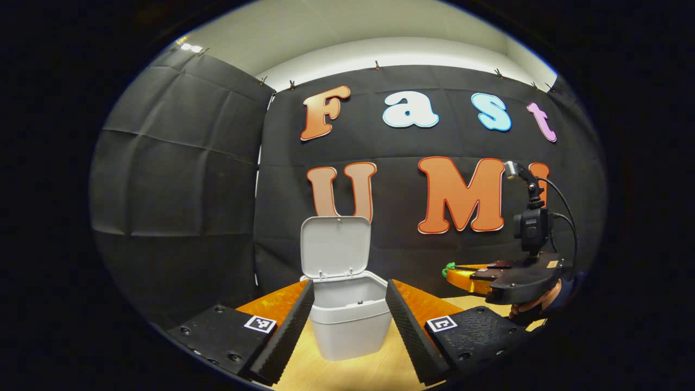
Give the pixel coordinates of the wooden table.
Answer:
(358, 374)

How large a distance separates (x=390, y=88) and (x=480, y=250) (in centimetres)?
98.1

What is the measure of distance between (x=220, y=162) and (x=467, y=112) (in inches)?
46.71

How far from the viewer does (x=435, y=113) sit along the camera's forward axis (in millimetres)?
626

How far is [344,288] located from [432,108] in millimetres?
912

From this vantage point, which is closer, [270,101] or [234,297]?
[234,297]

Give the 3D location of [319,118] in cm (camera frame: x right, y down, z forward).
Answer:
(-14.3, -48.7, 84.6)

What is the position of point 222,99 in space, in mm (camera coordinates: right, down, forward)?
(-663, -598, 607)

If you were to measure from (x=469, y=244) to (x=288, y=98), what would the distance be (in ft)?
4.464

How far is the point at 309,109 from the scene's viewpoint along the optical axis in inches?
34.41

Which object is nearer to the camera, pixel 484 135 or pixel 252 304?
pixel 252 304

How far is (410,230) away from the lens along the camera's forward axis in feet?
2.145

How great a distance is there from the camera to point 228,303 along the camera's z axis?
0.569 metres

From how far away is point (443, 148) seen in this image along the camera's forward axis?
1.997ft

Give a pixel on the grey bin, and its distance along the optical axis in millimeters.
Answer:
(350,320), 301 millimeters

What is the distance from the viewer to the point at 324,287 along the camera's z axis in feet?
1.615

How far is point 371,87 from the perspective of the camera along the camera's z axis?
75.9cm

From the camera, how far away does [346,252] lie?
0.514 meters

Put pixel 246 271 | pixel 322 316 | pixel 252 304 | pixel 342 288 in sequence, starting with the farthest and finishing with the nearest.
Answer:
1. pixel 246 271
2. pixel 342 288
3. pixel 322 316
4. pixel 252 304
